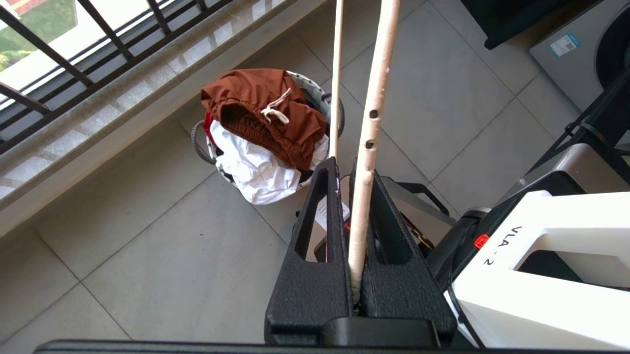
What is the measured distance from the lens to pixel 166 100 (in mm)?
1060

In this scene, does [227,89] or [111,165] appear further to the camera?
[111,165]

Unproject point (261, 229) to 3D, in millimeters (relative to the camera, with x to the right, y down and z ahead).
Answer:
(-197, 178, 1212)

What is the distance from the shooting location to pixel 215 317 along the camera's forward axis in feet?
3.778

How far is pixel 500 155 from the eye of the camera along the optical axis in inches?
55.51

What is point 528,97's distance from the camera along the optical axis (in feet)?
4.801

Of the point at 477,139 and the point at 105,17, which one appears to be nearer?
the point at 105,17

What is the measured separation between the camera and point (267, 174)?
871 mm

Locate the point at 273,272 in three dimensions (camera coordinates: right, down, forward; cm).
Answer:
(-14.9, 33.6, 120.2)

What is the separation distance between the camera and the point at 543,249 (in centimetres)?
34.5

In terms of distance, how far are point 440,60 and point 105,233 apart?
1.510 meters

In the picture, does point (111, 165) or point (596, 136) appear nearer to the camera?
point (596, 136)

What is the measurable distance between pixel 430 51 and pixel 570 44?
54.3 centimetres

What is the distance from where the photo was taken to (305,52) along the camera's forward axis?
1.319m

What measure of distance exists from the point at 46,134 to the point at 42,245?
1.439ft

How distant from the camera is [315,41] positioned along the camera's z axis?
52.38 inches

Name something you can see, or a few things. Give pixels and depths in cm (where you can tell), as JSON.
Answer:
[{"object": "cream-white wire hanger", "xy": [376, 99]}, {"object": "round white laundry basket", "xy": [199, 146]}, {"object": "rust-brown garment", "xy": [256, 108], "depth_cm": 76.6}]

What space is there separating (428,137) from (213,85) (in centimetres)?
94.3
